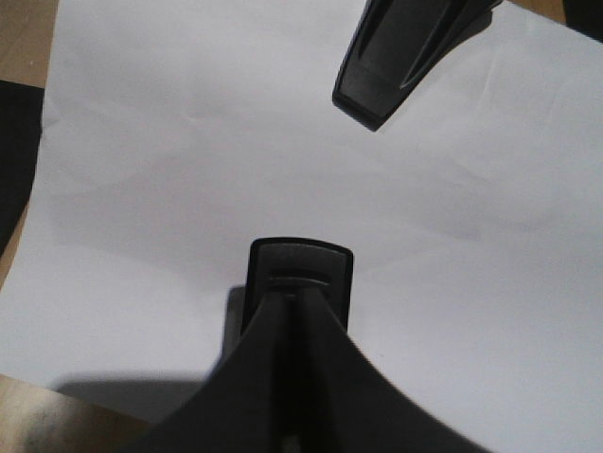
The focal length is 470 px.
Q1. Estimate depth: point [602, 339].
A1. 228 millimetres

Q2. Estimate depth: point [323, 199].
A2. 243 millimetres

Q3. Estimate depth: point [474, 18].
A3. 163 millimetres

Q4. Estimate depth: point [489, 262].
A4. 239 millimetres

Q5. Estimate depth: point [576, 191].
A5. 261 millimetres

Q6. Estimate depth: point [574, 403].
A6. 215 millimetres

